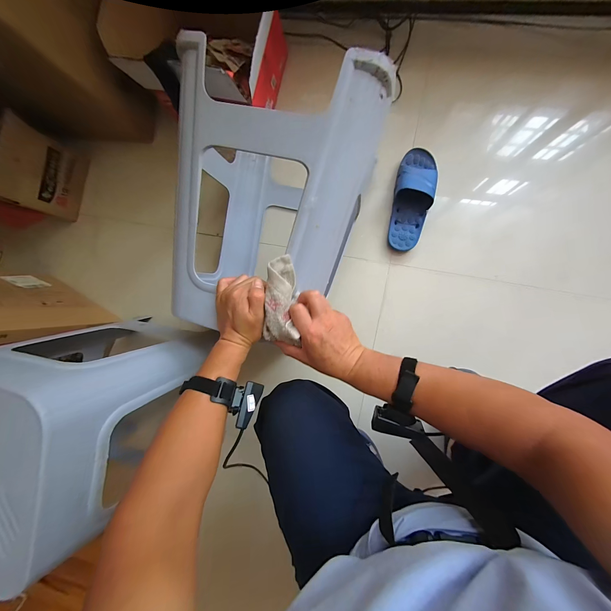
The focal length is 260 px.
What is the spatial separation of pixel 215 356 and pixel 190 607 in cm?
26.1

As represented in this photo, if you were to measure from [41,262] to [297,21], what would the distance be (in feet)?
3.767

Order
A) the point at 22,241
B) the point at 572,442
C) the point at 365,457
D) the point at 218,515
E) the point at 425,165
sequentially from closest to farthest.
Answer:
the point at 572,442 → the point at 365,457 → the point at 218,515 → the point at 425,165 → the point at 22,241

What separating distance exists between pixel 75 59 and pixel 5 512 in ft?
3.174

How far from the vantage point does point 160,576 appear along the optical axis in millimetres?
226

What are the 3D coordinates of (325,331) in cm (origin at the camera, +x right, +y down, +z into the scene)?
(3.0, 4.0, 39.2)

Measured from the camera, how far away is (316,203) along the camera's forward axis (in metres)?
0.430

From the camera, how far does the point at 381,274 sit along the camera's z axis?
0.728 metres

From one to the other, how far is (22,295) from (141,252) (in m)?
0.351

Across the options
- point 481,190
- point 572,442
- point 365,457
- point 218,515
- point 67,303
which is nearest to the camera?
point 572,442

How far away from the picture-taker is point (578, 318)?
2.106 feet

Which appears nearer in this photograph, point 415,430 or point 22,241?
point 415,430

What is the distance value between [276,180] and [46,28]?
599mm

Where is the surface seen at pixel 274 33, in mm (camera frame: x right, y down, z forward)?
(-83, -726, 690)

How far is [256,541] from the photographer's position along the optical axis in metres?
0.636

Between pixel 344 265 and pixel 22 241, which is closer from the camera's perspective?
pixel 344 265

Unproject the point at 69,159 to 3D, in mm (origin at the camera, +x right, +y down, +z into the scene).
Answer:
(-819, -507, 897)

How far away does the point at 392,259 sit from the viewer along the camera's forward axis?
2.383 feet

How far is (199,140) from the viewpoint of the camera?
0.452m

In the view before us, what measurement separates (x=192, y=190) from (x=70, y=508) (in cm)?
52.9

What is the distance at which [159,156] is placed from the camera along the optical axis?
36.09 inches

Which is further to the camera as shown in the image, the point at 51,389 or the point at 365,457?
the point at 365,457

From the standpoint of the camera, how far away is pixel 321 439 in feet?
1.402
